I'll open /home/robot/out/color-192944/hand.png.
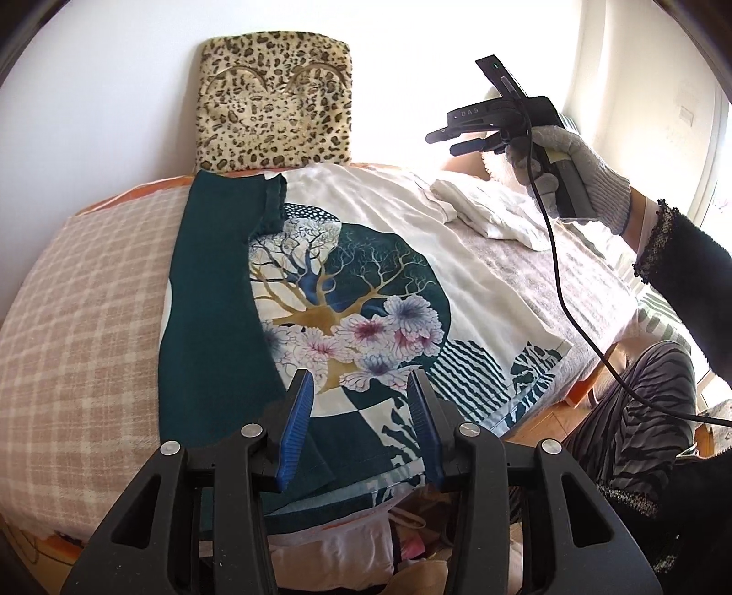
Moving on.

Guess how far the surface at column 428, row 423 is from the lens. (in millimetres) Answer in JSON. {"result_mm": 78}
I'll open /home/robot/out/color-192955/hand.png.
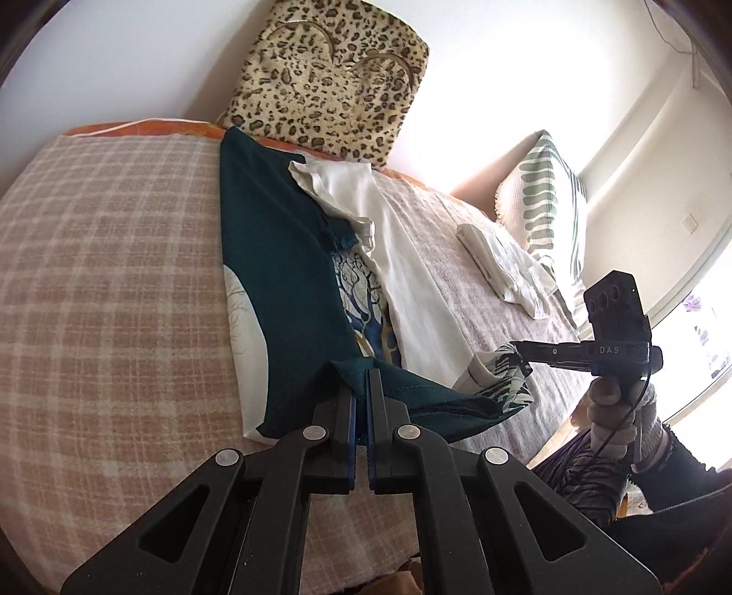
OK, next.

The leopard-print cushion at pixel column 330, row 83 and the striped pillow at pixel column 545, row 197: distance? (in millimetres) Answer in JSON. {"result_mm": 777}
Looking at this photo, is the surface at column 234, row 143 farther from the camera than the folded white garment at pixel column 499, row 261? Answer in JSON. {"result": false}
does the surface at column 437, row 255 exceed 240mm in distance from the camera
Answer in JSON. {"result": true}
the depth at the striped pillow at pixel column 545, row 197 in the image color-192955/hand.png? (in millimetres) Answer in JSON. {"result_mm": 768}
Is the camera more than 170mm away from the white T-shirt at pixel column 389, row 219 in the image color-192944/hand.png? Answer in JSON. {"result": true}
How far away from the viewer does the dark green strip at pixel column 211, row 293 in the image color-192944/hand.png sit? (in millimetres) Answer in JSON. {"result_mm": 240}
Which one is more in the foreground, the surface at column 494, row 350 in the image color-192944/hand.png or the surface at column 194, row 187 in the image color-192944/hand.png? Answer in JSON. {"result": "surface at column 494, row 350 in the image color-192944/hand.png"}
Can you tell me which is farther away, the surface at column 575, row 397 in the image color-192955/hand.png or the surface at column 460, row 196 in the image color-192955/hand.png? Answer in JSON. {"result": "surface at column 460, row 196 in the image color-192955/hand.png"}
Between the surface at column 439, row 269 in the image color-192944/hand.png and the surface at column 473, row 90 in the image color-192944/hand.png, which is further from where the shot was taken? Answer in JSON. {"result": "surface at column 473, row 90 in the image color-192944/hand.png"}
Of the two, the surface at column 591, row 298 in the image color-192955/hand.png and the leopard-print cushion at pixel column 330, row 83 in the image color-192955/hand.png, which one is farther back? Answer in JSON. {"result": "leopard-print cushion at pixel column 330, row 83 in the image color-192955/hand.png"}
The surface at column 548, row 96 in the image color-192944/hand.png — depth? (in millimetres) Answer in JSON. {"result_mm": 756}
